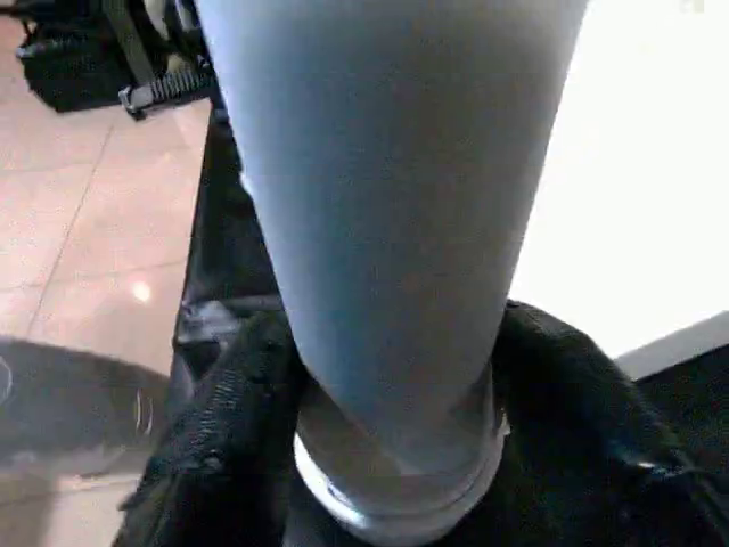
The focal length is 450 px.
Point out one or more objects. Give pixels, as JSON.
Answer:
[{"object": "leg", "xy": [387, 205]}]

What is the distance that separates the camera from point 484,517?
0.448ft
